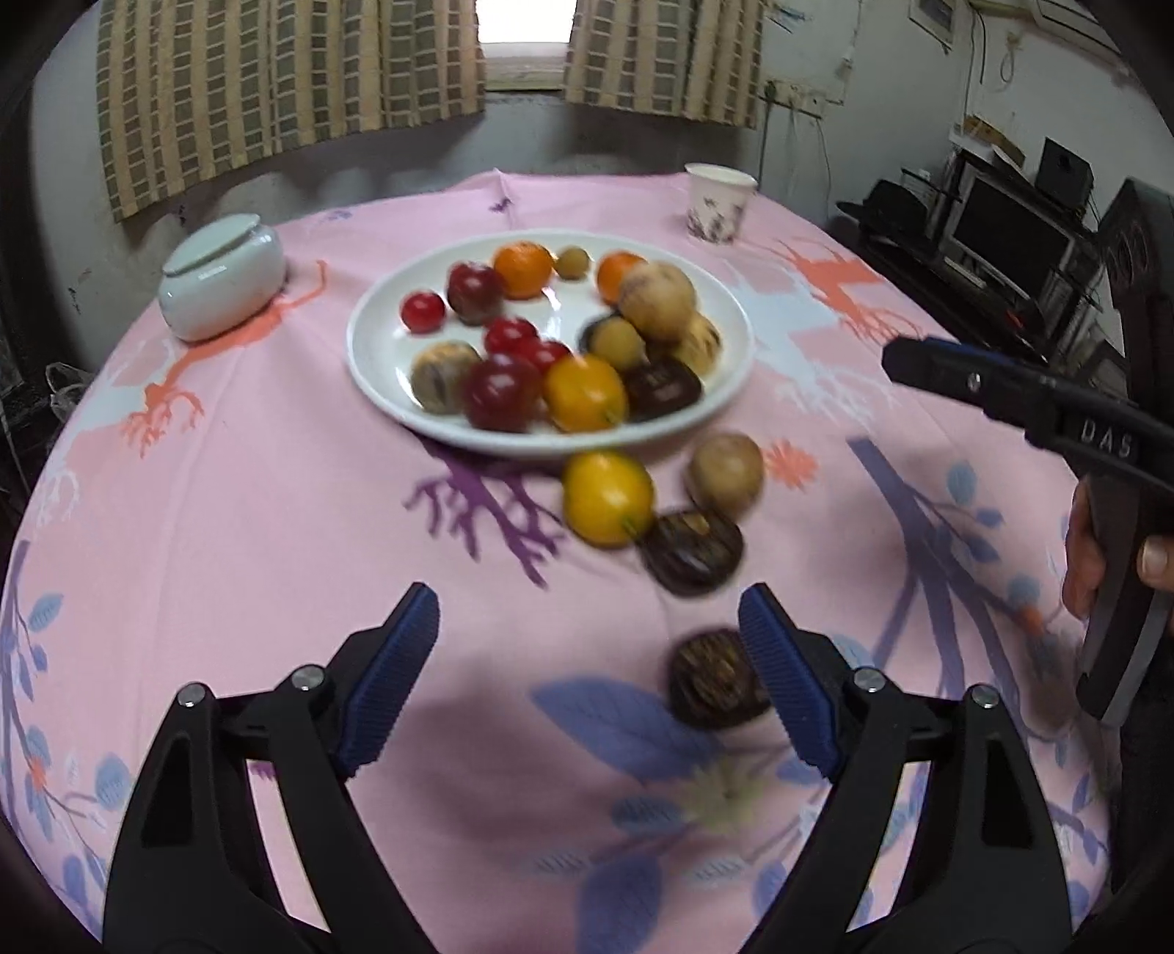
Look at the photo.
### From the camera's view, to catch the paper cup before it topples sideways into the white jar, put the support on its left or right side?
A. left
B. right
A

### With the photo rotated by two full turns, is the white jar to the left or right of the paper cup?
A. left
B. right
A

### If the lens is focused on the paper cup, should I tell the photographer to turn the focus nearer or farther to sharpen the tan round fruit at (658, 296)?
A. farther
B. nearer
B

